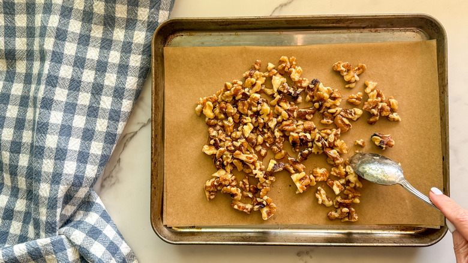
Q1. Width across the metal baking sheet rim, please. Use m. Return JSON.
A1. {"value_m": 0.341}

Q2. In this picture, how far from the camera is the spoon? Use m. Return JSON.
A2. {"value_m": 0.539}

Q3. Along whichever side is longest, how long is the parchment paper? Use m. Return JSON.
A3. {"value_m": 0.311}

